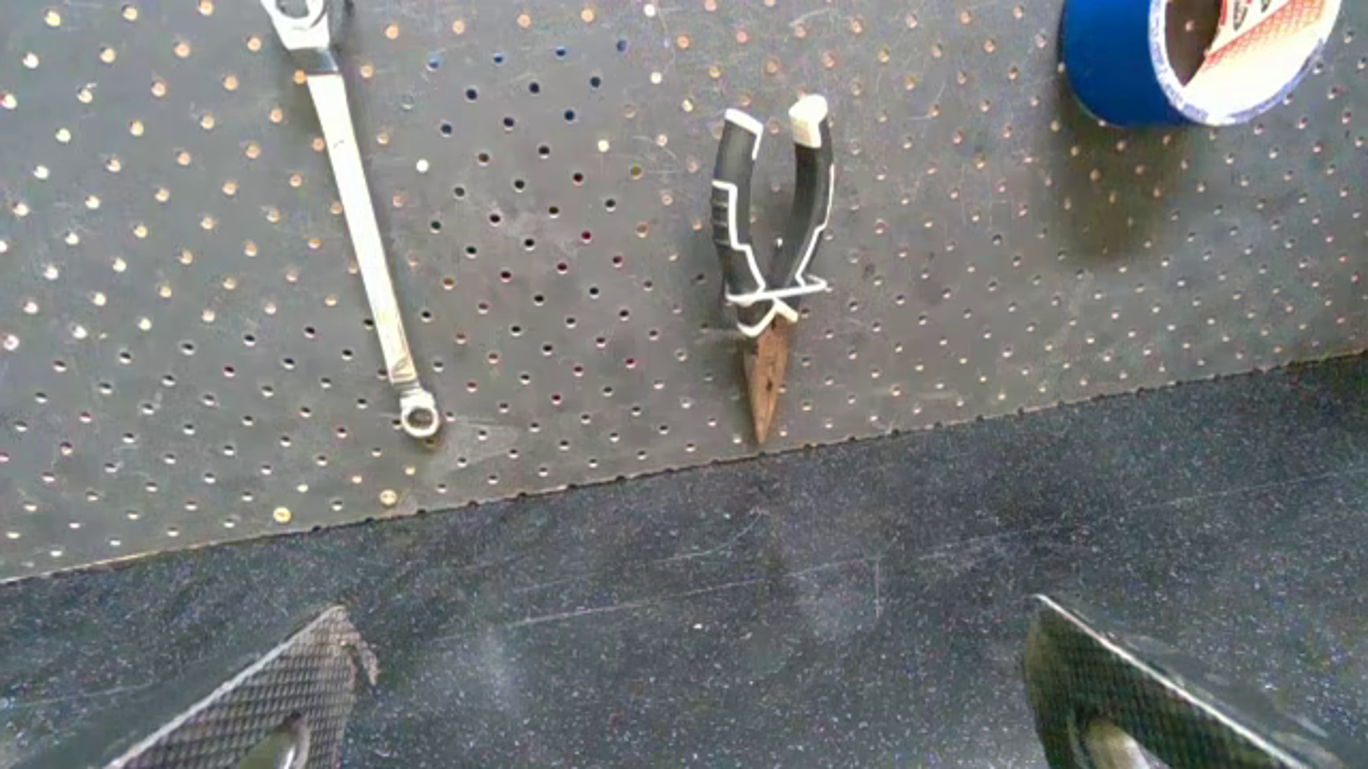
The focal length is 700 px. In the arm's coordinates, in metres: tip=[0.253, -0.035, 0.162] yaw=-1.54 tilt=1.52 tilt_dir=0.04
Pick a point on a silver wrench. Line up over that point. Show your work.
Silver wrench: at (368, 225)
Spot straight below the gripper: below the picture
Error right in the picture ≈ -0.142 m
Error up in the picture ≈ 0.211 m
Picture right, in the arm's axes = (cos(yaw), sin(yaw)) = (cos(-1.54), sin(-1.54)) = (0.031, -1.000)
Picture up, in the arm's axes = (-sin(yaw), cos(yaw)) = (1.000, 0.031)
Move = error right × picture right + error up × picture up = -0.142 × (0.031, -1.000) + 0.211 × (1.000, 0.031) = (0.207, 0.149) m
New position = tip + move = (0.253, -0.035) + (0.207, 0.149) = (0.460, 0.114) m
Length of the move = √(0.207² + 0.149²) = 0.255 m
Already lined up (within 0.02 m)? 0.255 ≥ 0.02, so no
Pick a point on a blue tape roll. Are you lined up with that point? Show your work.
Blue tape roll: at (1187, 52)
Spot straight below the gripper: below the picture
Error right in the picture ≈ 0.227 m
Error up in the picture ≈ 0.309 m
Picture right, in the arm's axes = (cos(yaw), sin(yaw)) = (cos(-1.54), sin(-1.54)) = (0.031, -1.000)
Picture up, in the arm's axes = (-sin(yaw), cos(yaw)) = (1.000, 0.031)
Move = error right × picture right + error up × picture up = 0.227 × (0.031, -1.000) + 0.309 × (1.000, 0.031) = (0.316, -0.217) m
New position = tip + move = (0.253, -0.035) + (0.316, -0.217) = (0.569, -0.252) m
Length of the move = √(0.316² + (-0.217)²) = 0.383 m
Lined up (within 0.02 m)? 0.383 ≥ 0.02, so no
